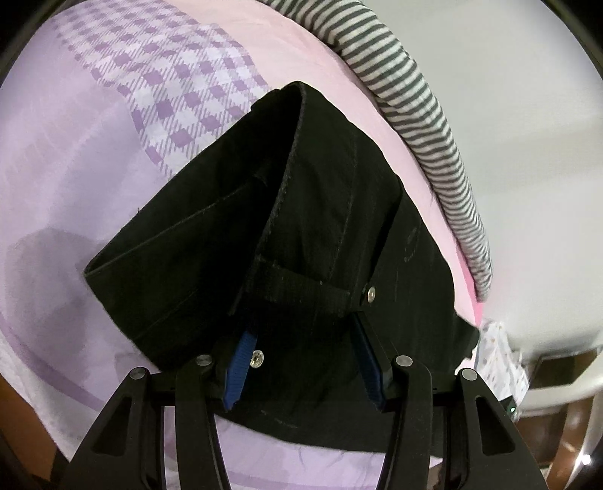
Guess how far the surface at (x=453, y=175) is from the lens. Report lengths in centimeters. I'd say 34.7 cm.
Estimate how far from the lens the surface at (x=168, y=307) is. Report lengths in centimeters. 9.6 cm from the camera.
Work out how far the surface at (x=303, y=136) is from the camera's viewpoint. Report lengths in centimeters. It's roughly 10.4 cm from the lens.
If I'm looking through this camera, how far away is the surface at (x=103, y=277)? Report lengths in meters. Its depth is about 0.073 m.
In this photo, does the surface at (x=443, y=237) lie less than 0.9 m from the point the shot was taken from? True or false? true
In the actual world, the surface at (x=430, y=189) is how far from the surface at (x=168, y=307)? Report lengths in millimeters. It comes to 473 mm.
